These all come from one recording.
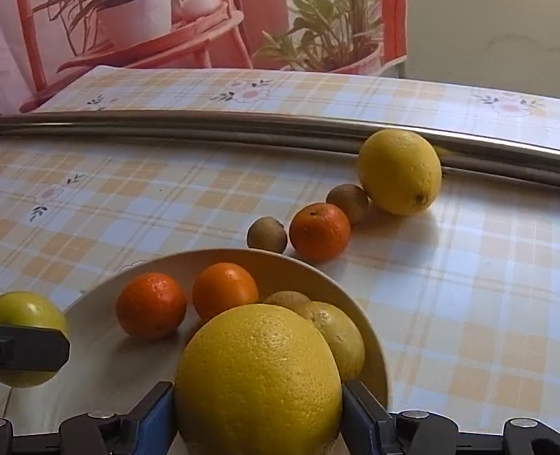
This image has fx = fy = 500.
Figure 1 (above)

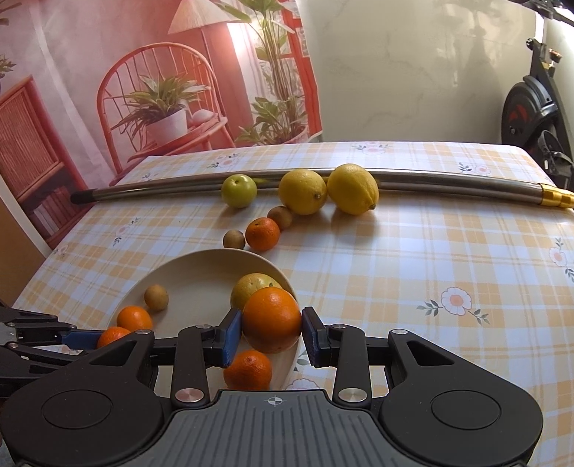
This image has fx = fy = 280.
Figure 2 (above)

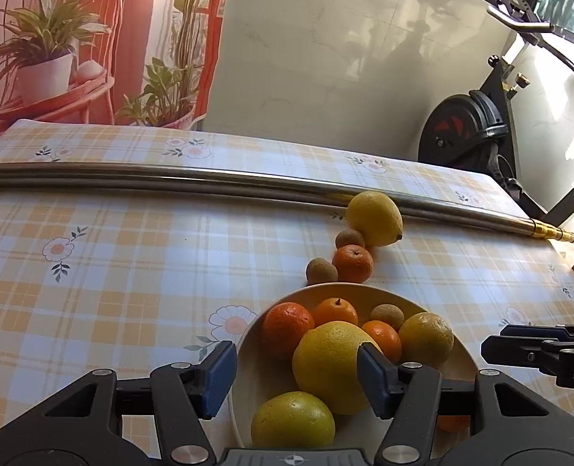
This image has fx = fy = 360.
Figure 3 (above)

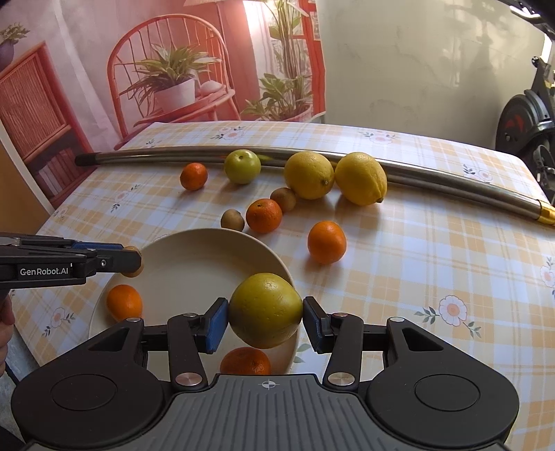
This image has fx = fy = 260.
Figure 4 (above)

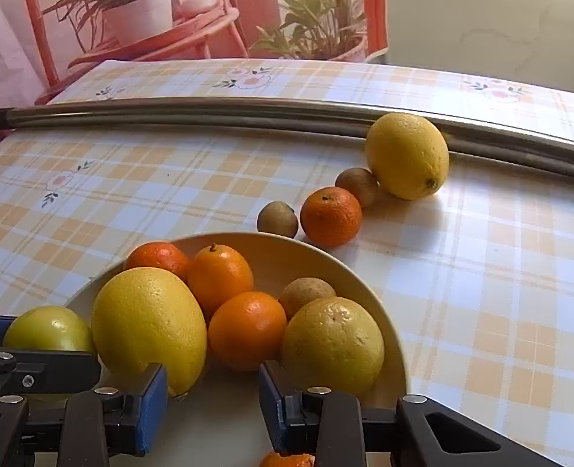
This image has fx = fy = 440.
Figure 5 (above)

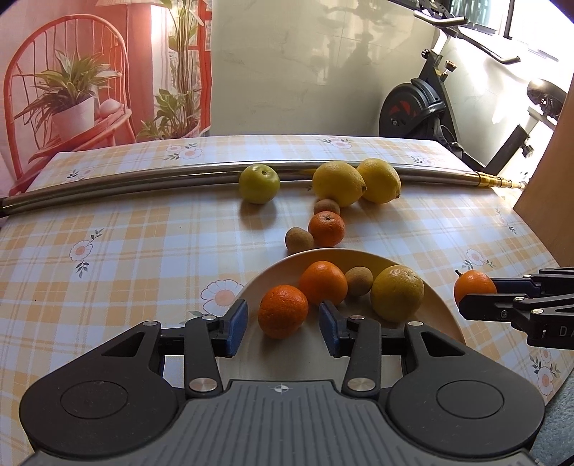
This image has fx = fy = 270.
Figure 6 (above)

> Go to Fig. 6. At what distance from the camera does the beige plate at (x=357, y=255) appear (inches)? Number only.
9.4
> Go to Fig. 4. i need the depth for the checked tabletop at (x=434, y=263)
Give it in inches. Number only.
8.5
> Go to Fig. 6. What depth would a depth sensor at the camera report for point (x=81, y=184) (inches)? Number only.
11.1
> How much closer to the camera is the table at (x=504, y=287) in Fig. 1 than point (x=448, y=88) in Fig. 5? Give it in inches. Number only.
5.4
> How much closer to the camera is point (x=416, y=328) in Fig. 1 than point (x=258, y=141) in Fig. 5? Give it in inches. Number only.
4.3
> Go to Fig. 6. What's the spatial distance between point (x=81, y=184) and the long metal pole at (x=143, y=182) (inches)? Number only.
3.8
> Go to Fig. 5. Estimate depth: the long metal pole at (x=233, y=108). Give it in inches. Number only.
14.9
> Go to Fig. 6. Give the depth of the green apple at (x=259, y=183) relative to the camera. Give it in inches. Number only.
11.4
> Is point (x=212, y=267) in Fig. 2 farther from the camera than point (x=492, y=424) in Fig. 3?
yes
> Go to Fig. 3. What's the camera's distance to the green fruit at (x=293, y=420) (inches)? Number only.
6.7
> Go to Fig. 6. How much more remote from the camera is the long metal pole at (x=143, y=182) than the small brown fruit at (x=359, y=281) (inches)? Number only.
3.3
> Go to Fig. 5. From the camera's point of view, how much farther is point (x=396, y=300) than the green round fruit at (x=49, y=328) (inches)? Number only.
2.4
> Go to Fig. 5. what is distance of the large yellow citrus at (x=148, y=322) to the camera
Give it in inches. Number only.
7.0
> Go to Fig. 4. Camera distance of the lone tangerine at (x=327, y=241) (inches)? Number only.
8.8
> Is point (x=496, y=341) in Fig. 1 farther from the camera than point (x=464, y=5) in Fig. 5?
no
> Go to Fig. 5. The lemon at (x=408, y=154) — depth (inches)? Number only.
10.4
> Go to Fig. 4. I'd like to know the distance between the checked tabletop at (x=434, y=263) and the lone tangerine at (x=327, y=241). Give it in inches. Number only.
4.5
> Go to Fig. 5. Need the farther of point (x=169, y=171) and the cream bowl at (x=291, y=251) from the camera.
point (x=169, y=171)
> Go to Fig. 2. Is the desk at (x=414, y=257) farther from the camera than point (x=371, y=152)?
no
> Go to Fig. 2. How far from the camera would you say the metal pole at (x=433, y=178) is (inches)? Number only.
12.3
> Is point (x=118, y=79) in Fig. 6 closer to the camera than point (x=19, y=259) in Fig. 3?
no
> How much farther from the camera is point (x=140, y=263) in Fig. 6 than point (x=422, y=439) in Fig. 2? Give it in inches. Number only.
7.9
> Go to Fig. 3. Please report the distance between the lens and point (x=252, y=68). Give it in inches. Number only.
51.9
